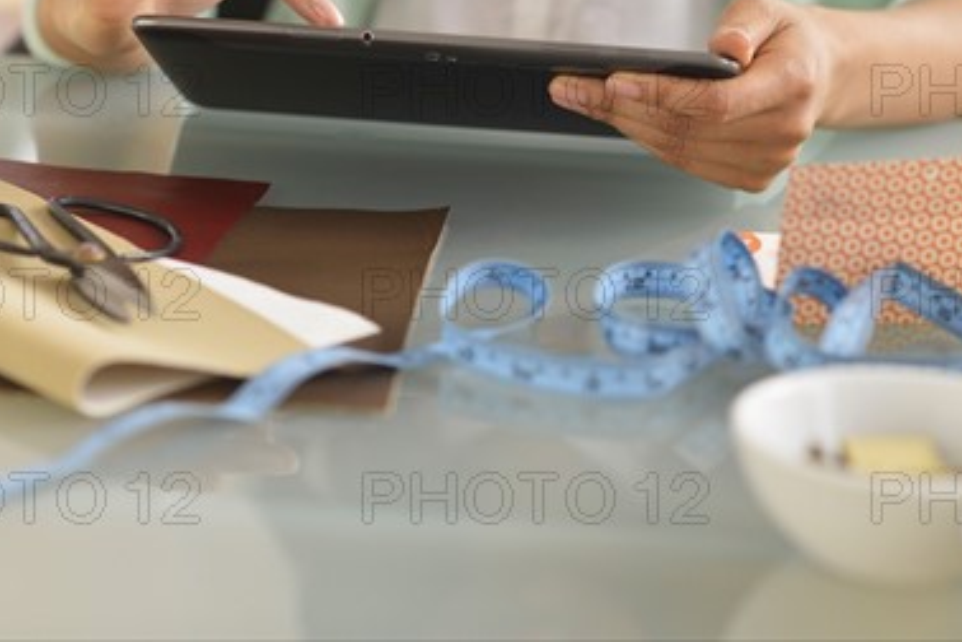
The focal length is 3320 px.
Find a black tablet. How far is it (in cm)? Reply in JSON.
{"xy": [393, 72], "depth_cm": 138.9}
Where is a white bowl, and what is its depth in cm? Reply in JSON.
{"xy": [889, 500], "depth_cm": 104.4}
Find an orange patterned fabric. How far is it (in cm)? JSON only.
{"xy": [950, 228], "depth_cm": 129.1}
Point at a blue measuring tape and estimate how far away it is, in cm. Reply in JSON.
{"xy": [624, 332], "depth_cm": 122.5}
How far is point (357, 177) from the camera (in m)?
1.457
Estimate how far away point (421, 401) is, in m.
1.185
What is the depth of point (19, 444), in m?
1.142
